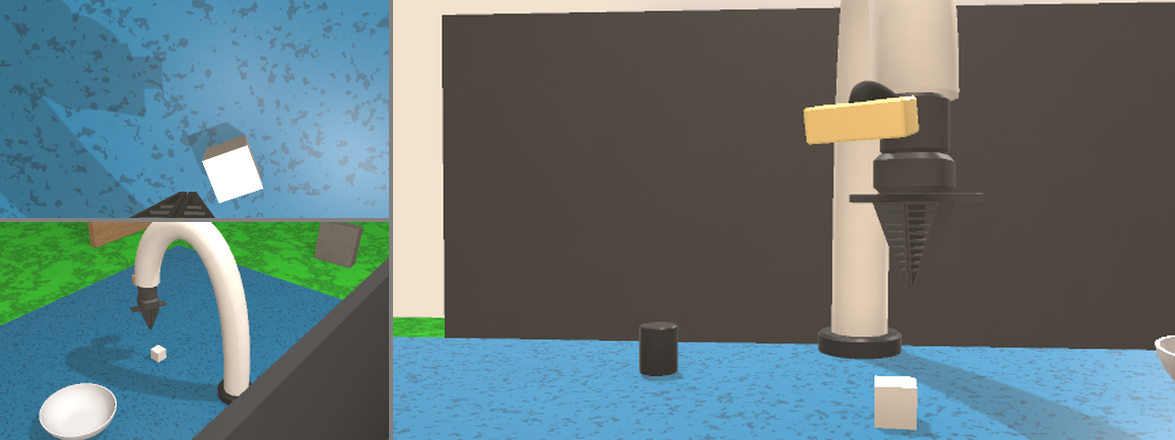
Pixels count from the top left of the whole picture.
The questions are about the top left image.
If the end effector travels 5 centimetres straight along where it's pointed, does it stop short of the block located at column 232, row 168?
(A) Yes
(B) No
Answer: (A)
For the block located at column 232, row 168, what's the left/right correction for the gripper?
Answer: 1.7 centimetres right.
